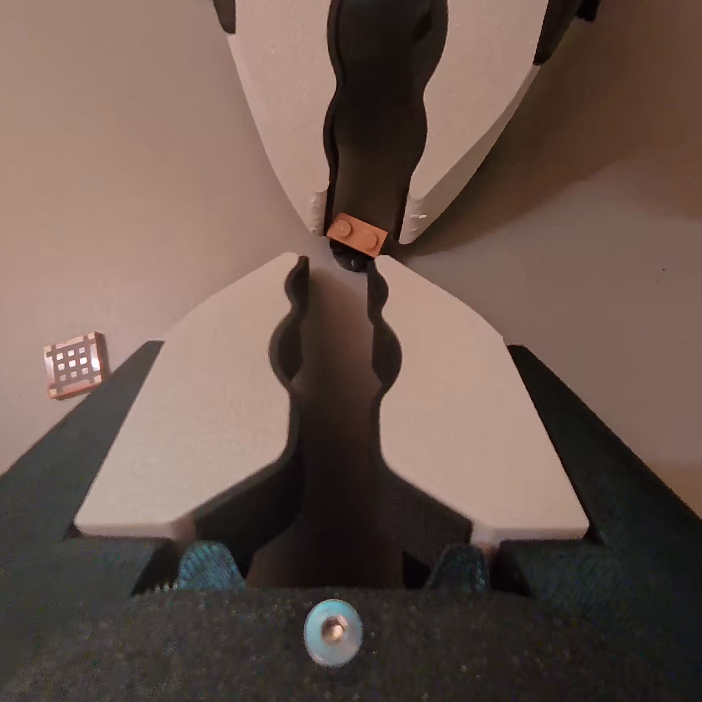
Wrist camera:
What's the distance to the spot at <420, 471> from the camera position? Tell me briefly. Roughly 7.3 cm.
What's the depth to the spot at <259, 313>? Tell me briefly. 10.1 cm.
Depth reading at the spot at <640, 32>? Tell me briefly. I'd say 15.7 cm.
